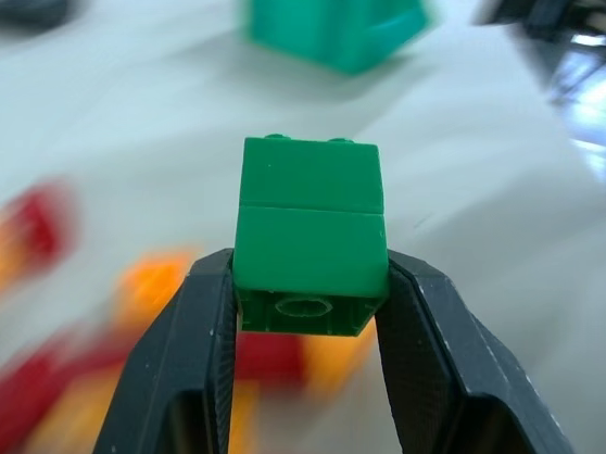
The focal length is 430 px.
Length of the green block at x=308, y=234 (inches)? approx. 1.9 in
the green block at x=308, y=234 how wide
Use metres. approx. 0.033 m
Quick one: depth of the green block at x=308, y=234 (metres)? approx. 0.094 m
